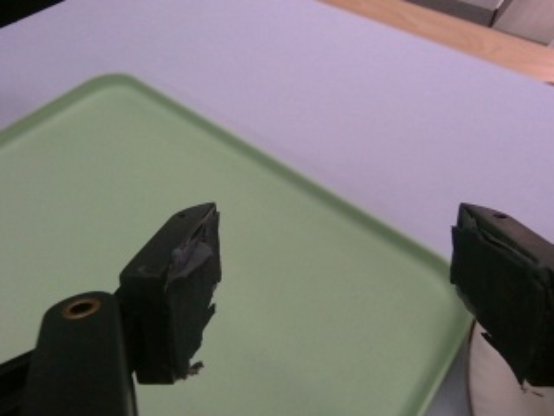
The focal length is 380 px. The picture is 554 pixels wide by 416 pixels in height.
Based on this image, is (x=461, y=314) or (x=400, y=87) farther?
(x=400, y=87)

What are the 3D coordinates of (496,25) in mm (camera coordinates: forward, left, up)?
(1492, -911, 761)

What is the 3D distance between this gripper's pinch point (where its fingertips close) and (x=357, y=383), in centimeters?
13.1

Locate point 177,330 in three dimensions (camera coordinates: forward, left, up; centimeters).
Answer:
(7.2, 1.9, -2.3)

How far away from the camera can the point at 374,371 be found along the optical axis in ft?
0.674

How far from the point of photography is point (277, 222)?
268mm

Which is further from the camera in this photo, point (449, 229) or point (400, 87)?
point (400, 87)

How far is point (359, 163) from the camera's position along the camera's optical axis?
0.295 m

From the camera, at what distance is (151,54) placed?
40.9cm

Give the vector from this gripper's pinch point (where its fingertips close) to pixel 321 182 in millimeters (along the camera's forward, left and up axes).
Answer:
(176, -17, 26)

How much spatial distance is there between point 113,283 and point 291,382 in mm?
133

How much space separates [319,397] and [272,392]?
2.6 cm

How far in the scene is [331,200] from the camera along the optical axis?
26.6 centimetres

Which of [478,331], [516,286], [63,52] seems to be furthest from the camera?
[63,52]

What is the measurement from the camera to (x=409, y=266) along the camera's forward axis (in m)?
0.237

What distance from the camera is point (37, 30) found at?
0.457 metres

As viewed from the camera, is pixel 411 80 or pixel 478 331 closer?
pixel 478 331

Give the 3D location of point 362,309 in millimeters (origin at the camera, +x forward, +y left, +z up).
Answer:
(225, -52, -61)

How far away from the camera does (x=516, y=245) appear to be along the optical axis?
0.243 feet

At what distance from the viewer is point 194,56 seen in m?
0.401

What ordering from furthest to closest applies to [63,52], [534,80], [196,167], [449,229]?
1. [63,52]
2. [534,80]
3. [196,167]
4. [449,229]

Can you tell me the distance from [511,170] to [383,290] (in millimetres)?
148

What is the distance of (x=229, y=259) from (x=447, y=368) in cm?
14.6

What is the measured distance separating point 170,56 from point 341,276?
0.304 meters

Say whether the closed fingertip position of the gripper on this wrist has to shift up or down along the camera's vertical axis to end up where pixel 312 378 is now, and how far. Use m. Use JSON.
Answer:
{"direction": "down", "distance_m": 0.088}

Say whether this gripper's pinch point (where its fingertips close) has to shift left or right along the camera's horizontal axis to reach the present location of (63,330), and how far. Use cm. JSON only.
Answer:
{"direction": "left", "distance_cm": 5.1}

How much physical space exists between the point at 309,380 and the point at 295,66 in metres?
0.290
